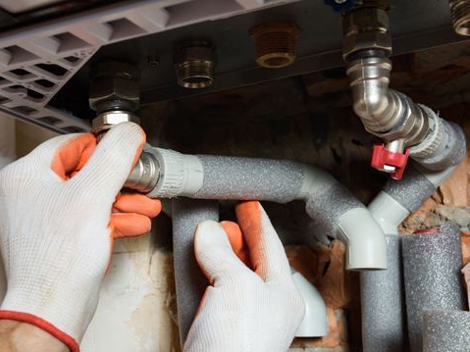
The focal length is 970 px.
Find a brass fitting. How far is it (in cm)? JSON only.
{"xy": [366, 31], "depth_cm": 88.0}
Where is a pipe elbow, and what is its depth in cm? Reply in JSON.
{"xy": [362, 240], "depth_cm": 97.8}
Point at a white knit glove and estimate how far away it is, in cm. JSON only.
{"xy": [66, 227], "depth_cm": 90.6}
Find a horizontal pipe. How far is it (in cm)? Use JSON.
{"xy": [279, 191], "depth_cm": 103.0}
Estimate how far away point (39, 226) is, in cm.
91.5
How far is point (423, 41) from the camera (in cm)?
96.5
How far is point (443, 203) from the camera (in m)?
1.06
